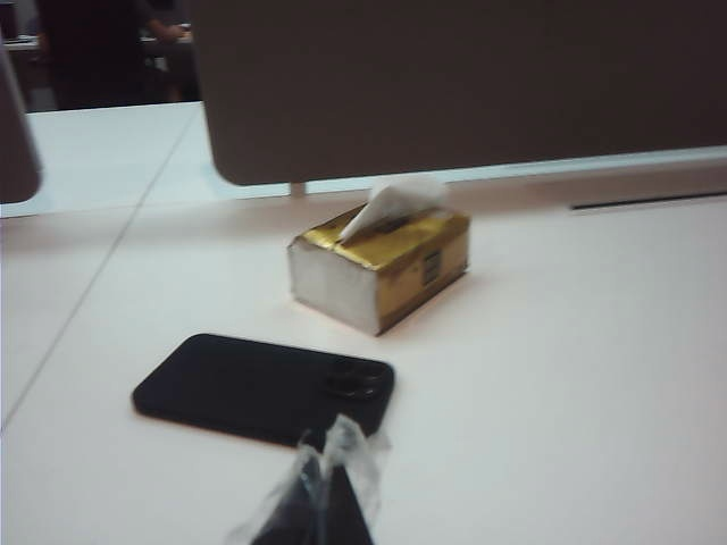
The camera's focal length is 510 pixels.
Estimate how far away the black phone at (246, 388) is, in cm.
34.8
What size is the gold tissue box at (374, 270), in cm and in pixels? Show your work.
True size: about 15.6 cm
Endpoints: (291, 268), (463, 273)
Size in pixels = sqrt((463 - 291)^2 + (273 - 268)^2) = 172 px
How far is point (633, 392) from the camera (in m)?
0.34
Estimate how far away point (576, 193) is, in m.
0.66
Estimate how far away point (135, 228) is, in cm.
59.9
